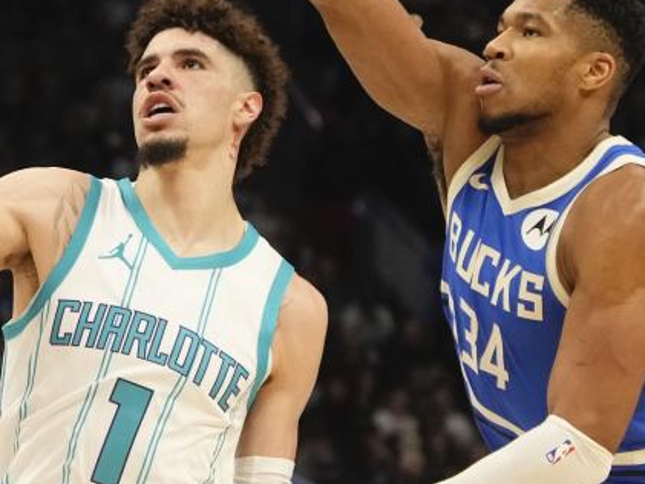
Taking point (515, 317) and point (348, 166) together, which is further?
point (348, 166)

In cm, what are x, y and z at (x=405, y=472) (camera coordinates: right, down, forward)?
(64, 179, 1832)

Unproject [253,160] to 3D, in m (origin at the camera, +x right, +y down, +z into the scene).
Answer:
(-0.18, -0.21, 6.09)

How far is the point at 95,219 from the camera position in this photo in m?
5.54

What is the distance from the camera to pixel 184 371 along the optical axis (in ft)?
17.9

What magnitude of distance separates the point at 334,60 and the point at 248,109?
20.3 metres

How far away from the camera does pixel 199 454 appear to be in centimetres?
547

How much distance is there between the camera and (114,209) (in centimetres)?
560

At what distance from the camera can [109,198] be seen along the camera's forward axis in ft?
18.5

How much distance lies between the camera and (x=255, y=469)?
18.5ft

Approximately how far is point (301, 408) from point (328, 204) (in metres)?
18.4

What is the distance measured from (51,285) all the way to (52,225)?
0.47 ft

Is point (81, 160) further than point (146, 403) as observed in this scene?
Yes

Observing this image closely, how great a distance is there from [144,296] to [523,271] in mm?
901

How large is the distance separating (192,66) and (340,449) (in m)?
13.8

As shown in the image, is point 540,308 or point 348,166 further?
point 348,166

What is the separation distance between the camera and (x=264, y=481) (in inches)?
222

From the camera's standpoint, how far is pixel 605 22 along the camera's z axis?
572cm

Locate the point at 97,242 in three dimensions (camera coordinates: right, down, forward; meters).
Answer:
(-0.53, 0.00, 5.50)

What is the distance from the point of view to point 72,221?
5.51 m

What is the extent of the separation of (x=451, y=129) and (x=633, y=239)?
73cm
